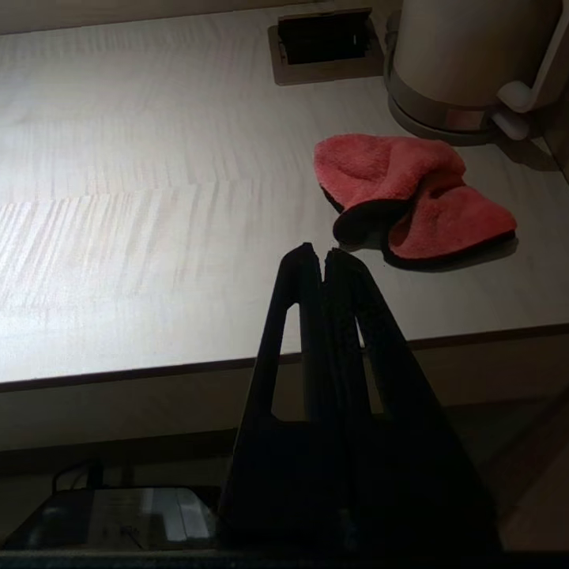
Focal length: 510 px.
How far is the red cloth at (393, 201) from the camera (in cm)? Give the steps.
Real size ≈ 15.8 cm
Edge pixels: (327, 197), (504, 208)
Size in pixels = √((504 - 327)² + (208 - 197)²) = 177 px
Distance from the camera = focal length · real size / size in pixels = 510 · 15.8 / 177 = 45.5 cm
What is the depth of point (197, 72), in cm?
61.9
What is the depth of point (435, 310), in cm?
42.1
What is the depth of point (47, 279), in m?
0.46
